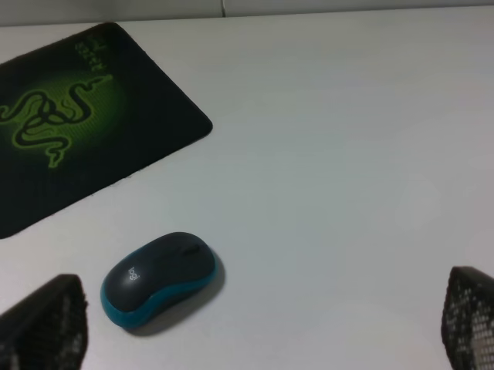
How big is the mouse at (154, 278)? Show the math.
True size ≈ 9.7 cm
Endpoints: (104, 309), (208, 246)
Apparent size = √((208 − 104)² + (309 − 246)²) = 122 px
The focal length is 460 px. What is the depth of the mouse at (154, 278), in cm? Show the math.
Depth = focal length × true size ÷ apparent size = 460 × 9.7 ÷ 122 = 36.6 cm
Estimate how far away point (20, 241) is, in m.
0.447
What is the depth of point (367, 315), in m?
0.375
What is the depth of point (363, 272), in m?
0.399
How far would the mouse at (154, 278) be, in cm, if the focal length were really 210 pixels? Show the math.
Depth = focal length × true size ÷ apparent size = 210 × 9.7 ÷ 122 = 16.7 cm
